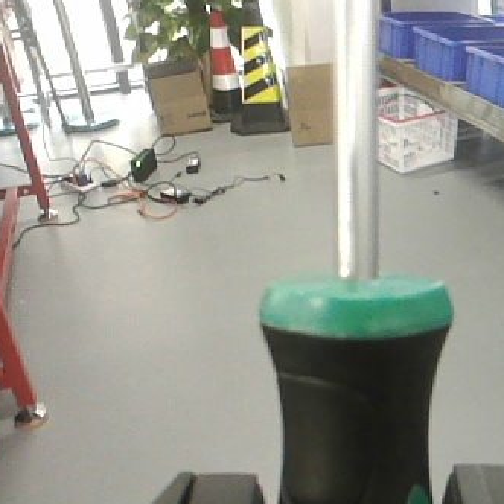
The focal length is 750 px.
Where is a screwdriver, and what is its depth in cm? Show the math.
Pixel: (357, 335)
Edge pixels: (264, 330), (448, 330)
Size in pixels = 448 - 264 = 184 px
Real size ~ 2.5 cm
Depth = focal length * real size / size in pixels = 750 * 2.5 / 184 = 10.2 cm
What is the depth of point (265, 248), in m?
2.624
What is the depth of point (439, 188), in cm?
301.3
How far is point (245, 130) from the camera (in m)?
3.779
